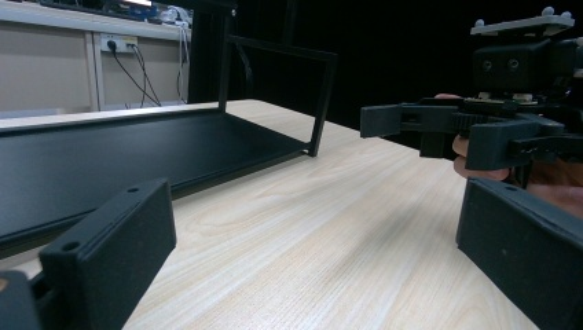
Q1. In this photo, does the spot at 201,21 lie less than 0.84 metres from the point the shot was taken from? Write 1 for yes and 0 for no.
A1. 0

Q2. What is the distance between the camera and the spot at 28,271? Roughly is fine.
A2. roughly 0.17 metres

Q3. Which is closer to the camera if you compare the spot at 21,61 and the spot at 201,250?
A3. the spot at 201,250

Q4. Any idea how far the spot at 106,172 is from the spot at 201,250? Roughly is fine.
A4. roughly 0.14 metres

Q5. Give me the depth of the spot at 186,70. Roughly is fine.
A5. roughly 1.77 metres

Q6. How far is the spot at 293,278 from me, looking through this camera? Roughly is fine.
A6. roughly 0.20 metres

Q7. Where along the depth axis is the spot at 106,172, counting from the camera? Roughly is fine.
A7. roughly 0.28 metres

